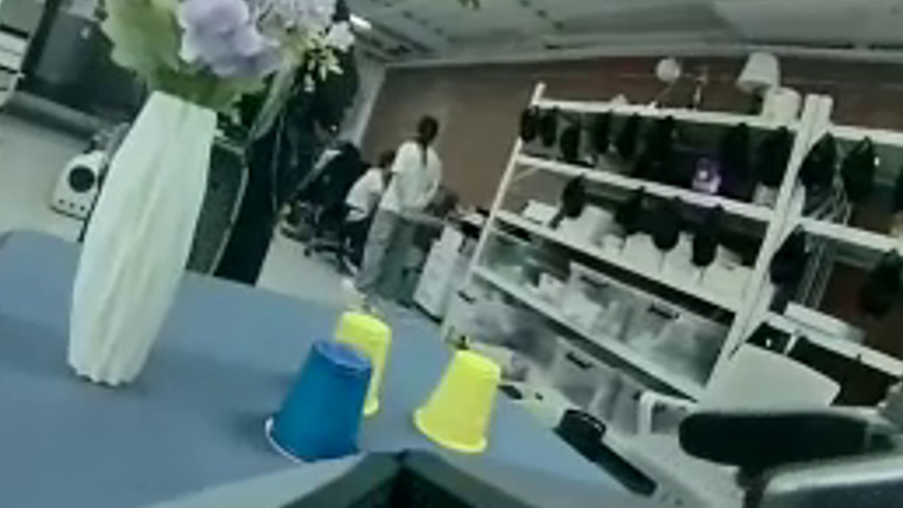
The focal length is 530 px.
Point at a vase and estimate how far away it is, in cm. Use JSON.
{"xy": [134, 257], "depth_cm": 33.2}
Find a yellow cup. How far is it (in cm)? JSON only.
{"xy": [453, 418], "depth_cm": 46.5}
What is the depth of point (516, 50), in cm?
495.4
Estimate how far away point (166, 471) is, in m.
0.29
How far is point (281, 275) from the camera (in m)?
3.91
